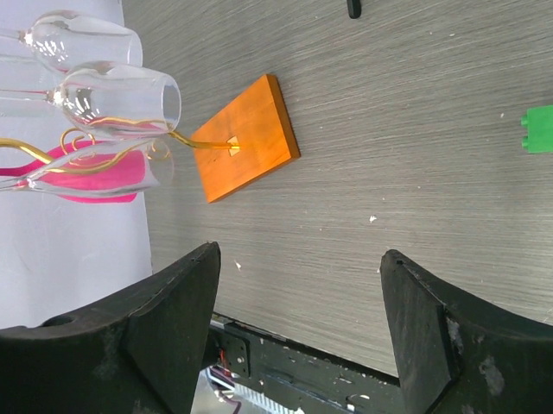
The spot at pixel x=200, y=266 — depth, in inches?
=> Estimated at 4.9in.
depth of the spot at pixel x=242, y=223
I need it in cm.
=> The depth is 60.9cm.
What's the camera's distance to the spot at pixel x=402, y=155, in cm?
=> Looks like 39.1cm.
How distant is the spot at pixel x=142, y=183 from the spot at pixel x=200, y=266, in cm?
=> Around 34.3cm.
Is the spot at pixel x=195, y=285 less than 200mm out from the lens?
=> Yes.
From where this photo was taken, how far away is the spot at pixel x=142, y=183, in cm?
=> Around 43.8cm.
